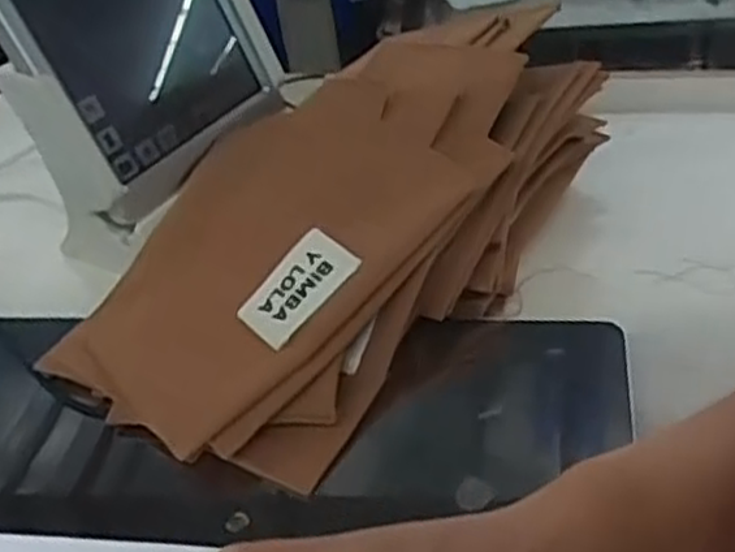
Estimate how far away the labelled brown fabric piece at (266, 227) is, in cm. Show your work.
Endpoints: (420, 88), (125, 423)
True size ≈ 23.3 cm
Size in the image = √((420 − 125)² + (423 − 88)²) = 446 px
Focal length ≈ 900 px
Distance = focal length × true size ÷ size in the image = 900 × 23.3 ÷ 446 = 47.0 cm
